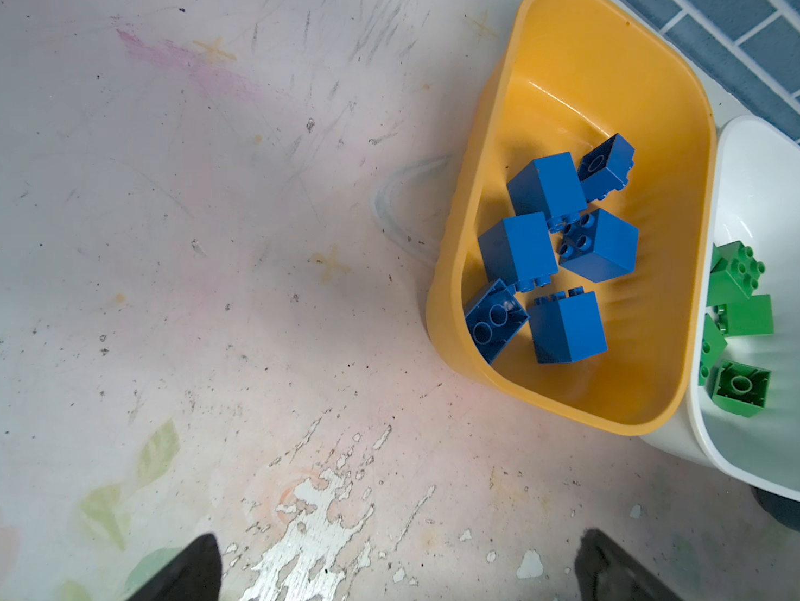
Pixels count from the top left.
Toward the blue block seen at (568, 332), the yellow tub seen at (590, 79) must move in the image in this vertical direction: down.
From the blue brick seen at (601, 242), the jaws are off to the left as seen in the photo.
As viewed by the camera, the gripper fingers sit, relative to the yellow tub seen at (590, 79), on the left.
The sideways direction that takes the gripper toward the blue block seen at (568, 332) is right.
